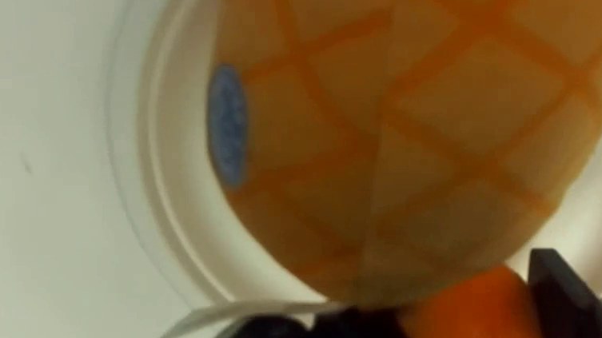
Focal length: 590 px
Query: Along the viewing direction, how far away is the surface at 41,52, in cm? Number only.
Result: 19.3
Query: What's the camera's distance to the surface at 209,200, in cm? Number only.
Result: 20.4
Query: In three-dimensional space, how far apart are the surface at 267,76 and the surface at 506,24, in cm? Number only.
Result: 3.7
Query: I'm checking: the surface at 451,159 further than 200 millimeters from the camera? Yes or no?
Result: No.
